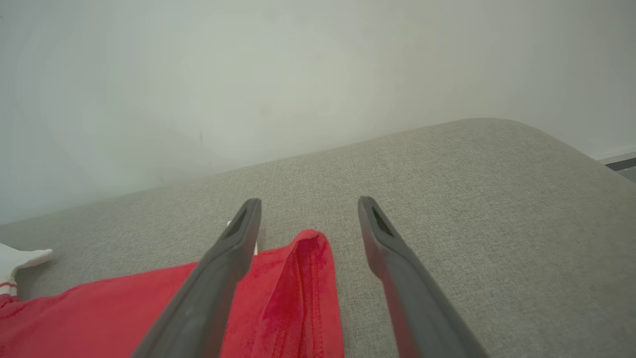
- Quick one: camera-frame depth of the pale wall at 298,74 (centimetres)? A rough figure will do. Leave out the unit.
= 40
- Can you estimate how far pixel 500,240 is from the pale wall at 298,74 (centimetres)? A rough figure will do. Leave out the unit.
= 37
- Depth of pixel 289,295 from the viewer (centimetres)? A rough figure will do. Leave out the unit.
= 16
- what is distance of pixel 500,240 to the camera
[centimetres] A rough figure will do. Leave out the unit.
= 18
